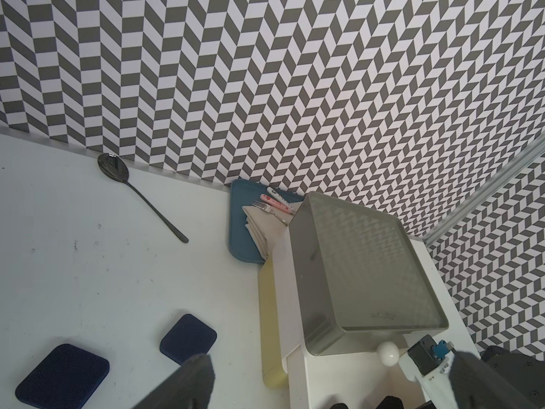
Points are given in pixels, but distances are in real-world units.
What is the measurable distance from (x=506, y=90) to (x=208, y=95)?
0.654 m

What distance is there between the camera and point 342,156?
0.610 metres

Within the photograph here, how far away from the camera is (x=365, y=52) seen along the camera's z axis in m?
0.450

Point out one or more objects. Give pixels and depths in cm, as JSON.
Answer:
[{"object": "dark blue tray", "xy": [245, 224], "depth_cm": 55.2}]

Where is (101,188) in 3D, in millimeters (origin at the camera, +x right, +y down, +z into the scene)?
(-280, -22, 490)

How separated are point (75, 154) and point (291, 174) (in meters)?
0.405

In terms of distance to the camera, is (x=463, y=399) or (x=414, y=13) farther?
(x=414, y=13)

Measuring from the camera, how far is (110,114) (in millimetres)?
506

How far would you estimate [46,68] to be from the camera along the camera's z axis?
1.488 ft

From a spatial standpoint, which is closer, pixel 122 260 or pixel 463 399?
pixel 463 399

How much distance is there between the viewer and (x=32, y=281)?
37.7cm

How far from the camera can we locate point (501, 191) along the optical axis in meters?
0.688

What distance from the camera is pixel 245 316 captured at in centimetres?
44.1

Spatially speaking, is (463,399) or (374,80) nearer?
(463,399)

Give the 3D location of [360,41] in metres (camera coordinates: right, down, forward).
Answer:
(0.159, -0.270, 0.437)

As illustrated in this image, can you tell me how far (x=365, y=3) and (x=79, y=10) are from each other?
0.408m

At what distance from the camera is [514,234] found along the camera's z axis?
0.631m

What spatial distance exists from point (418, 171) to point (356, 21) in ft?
1.373
